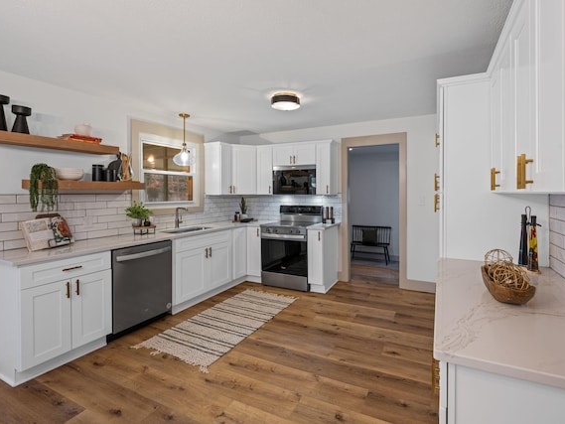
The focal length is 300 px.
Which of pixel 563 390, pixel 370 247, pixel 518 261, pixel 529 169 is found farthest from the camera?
pixel 370 247

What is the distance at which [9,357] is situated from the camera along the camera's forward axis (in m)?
2.22

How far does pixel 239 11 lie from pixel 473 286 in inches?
77.2

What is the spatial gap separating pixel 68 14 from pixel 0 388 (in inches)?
98.6

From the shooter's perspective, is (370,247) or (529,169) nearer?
(529,169)

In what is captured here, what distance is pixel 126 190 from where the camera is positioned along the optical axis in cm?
336

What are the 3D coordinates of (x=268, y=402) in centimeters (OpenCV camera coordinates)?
(-9, 123, 194)

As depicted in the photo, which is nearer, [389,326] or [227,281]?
[389,326]

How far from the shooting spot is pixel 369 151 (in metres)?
6.27

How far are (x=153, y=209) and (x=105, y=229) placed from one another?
2.17 ft

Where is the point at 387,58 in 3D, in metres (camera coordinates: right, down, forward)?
(0.81, -1.18, 2.29)

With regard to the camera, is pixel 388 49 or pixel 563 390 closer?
pixel 563 390

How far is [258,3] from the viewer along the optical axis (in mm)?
1649

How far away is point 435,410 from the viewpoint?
1809mm

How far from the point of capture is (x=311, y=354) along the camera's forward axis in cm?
251

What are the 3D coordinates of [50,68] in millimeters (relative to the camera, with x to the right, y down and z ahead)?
(-1868, -1158, 2475)

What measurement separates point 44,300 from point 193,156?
8.69 feet

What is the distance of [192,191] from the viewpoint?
442 cm

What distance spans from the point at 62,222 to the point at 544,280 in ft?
11.7

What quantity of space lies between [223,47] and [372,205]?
523 centimetres

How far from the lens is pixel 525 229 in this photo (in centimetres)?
173

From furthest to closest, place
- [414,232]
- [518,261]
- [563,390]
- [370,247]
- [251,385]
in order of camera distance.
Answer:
1. [370,247]
2. [414,232]
3. [251,385]
4. [518,261]
5. [563,390]

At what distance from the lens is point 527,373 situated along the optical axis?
79 centimetres
